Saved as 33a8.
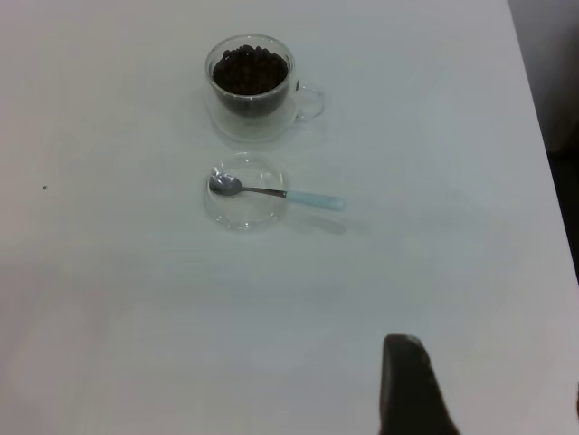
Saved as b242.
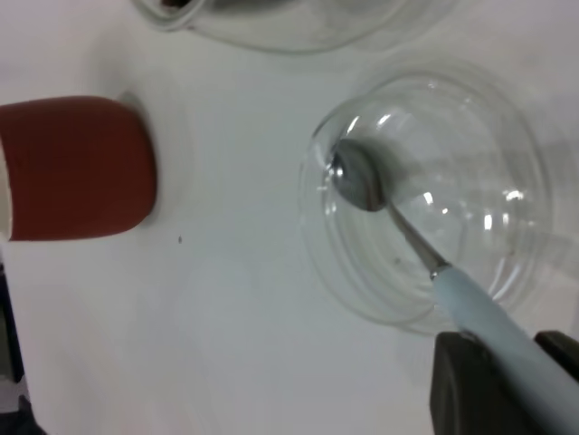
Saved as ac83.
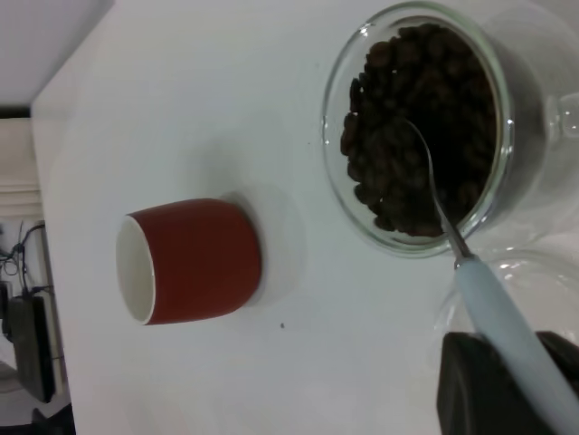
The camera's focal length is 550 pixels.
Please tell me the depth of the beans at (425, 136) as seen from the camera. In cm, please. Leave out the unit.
20.2
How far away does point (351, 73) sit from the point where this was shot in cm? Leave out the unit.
22.2
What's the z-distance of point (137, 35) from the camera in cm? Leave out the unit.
55.1
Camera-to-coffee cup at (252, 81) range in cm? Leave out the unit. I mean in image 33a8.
54.5
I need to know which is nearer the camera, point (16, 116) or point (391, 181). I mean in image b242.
point (391, 181)
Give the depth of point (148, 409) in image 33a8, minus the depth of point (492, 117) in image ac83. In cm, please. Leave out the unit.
26.6
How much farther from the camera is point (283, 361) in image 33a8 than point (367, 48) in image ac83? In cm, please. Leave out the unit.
25.4
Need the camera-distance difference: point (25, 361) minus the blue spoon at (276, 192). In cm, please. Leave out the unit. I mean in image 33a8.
-8.3
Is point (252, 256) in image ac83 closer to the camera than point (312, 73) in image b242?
no
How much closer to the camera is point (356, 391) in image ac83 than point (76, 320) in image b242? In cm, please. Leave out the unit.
22.7
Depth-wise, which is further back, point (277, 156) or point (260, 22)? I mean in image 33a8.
point (260, 22)
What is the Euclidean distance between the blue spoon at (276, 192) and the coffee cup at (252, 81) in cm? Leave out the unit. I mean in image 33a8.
11.2
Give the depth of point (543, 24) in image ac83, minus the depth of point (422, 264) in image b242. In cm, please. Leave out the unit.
3.3
